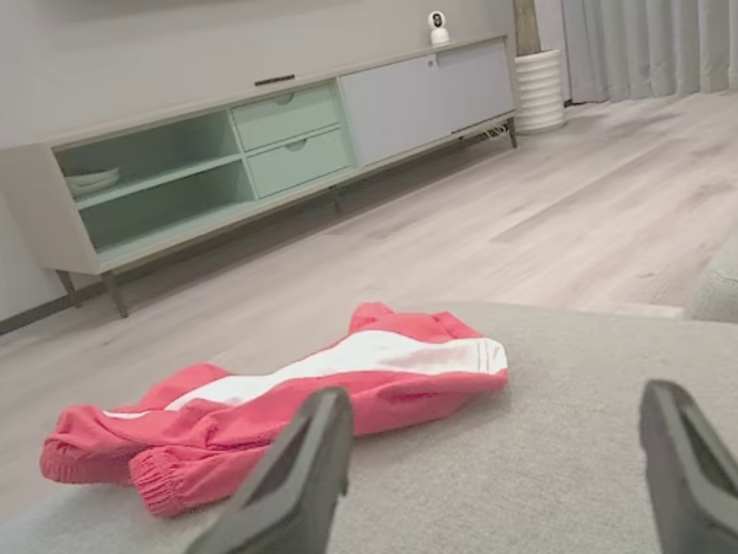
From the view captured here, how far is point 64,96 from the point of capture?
94.17 inches

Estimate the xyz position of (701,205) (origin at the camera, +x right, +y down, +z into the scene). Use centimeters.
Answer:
(90.3, -20.2, 186.8)

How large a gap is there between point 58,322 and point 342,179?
1030 mm

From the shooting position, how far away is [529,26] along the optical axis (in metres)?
3.574

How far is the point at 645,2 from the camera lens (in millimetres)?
3728

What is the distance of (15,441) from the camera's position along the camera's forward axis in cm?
153.6

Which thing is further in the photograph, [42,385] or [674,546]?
[42,385]

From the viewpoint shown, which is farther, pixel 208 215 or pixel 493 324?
pixel 208 215

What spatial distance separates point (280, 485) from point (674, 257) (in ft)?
5.349

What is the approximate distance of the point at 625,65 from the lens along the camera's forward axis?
12.832 ft

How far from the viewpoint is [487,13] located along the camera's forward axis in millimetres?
3662

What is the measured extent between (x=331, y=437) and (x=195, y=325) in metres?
1.925

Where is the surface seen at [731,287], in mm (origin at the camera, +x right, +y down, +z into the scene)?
(316, 7, 589)

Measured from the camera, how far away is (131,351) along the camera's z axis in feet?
6.200

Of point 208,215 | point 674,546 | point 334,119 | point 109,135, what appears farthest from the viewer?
point 334,119

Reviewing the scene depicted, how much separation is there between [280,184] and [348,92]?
0.430 m

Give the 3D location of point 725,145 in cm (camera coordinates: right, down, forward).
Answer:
(127.0, -47.8, 244.8)

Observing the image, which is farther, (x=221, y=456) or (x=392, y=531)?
(x=221, y=456)

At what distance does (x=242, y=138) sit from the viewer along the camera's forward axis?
7.871 feet

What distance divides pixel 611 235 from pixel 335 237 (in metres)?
1.016

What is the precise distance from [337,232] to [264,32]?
2.775ft

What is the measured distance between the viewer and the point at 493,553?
0.912 feet

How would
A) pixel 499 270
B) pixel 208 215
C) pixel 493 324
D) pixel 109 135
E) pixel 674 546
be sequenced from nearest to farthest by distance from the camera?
pixel 674 546
pixel 493 324
pixel 499 270
pixel 109 135
pixel 208 215
